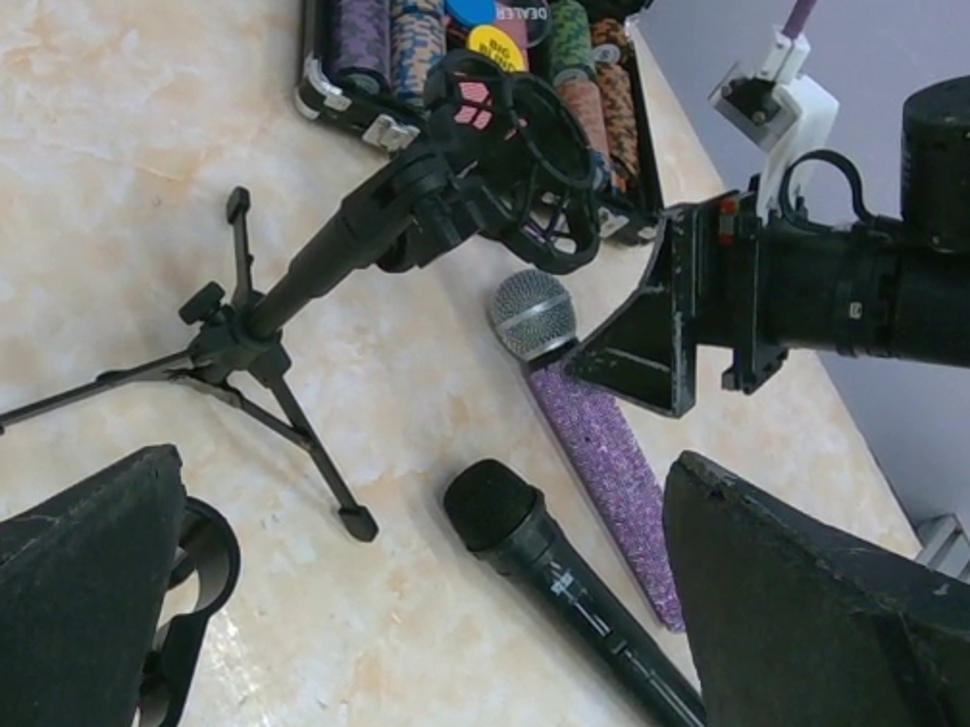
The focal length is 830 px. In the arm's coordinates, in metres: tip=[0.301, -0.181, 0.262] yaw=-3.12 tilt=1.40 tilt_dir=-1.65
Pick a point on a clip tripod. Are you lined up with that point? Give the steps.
Clip tripod: at (464, 187)
Where the gripper would land, going straight down: (89, 666)
Gap right in the image ≈ 0.054 m
Gap up in the image ≈ 0.132 m
Image right, in the arm's axes = (cos(yaw), sin(yaw)) = (cos(-3.12), sin(-3.12)) = (-1.000, -0.022)
Image up, in the arm's axes = (-sin(yaw), cos(yaw)) = (0.022, -1.000)
Move = gap right × image right + gap up × image up = 0.054 × (-1.000, -0.022) + 0.132 × (0.022, -1.000) = (-0.051, -0.133) m
Target = tip + move = (0.301, -0.181) + (-0.051, -0.133) = (0.250, -0.314) m
Distance to move = √((-0.051)² + (-0.133)²) = 0.142 m
Lined up (within 0.02 m)? 0.142 ≥ 0.02, so no
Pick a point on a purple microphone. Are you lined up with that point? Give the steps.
Purple microphone: at (534, 312)
Where the gripper would land, going straight down: (89, 666)
Gap right in the image ≈ 0.218 m
Gap up in the image ≈ 0.222 m
Image right, in the arm's axes = (cos(yaw), sin(yaw)) = (cos(-3.12), sin(-3.12)) = (-1.000, -0.022)
Image up, in the arm's axes = (-sin(yaw), cos(yaw)) = (0.022, -1.000)
Move = gap right × image right + gap up × image up = 0.218 × (-1.000, -0.022) + 0.222 × (0.022, -1.000) = (-0.213, -0.227) m
Target = tip + move = (0.301, -0.181) + (-0.213, -0.227) = (0.088, -0.408) m
Distance to move = √((-0.213)² + (-0.227)²) = 0.311 m
Lined up (within 0.02 m)? 0.311 ≥ 0.02, so no
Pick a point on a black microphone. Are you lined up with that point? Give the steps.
Black microphone: at (510, 533)
Where the gripper would land, going straight down: (89, 666)
Gap right in the image ≈ 0.186 m
Gap up in the image ≈ 0.076 m
Image right, in the arm's axes = (cos(yaw), sin(yaw)) = (cos(-3.12), sin(-3.12)) = (-1.000, -0.022)
Image up, in the arm's axes = (-sin(yaw), cos(yaw)) = (0.022, -1.000)
Move = gap right × image right + gap up × image up = 0.186 × (-1.000, -0.022) + 0.076 × (0.022, -1.000) = (-0.184, -0.080) m
Target = tip + move = (0.301, -0.181) + (-0.184, -0.080) = (0.117, -0.261) m
Distance to move = √((-0.184)² + (-0.080)²) = 0.201 m
Lined up (within 0.02 m)? 0.201 ≥ 0.02, so no
